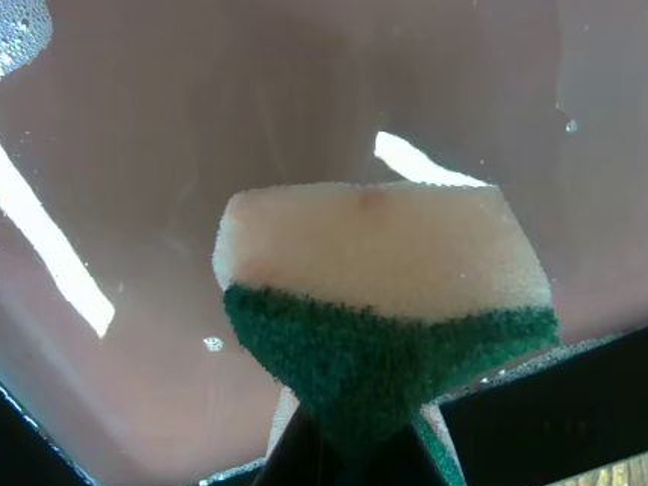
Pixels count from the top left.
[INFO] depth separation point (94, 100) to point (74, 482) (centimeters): 5.2
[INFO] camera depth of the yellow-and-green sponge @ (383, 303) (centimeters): 7.3
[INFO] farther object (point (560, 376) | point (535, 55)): point (560, 376)
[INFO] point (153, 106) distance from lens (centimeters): 12.5
